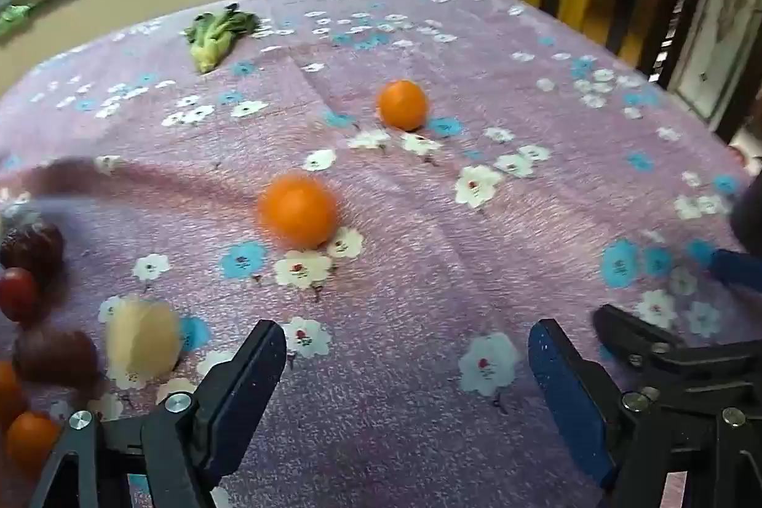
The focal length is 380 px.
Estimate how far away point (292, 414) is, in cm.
12.2
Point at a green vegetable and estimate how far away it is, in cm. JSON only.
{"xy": [211, 37], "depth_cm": 32.1}
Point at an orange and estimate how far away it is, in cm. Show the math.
Pixel: (402, 104)
Endpoints: (379, 95), (427, 113)
Apparent size = sqrt((427 - 379)^2 + (113 - 95)^2) = 51 px
Actual size ≈ 3.1 cm
Depth = focal length * actual size / apparent size = 380 * 3.1 / 51 = 23.1 cm
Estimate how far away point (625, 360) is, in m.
0.121
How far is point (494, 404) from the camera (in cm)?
12.3
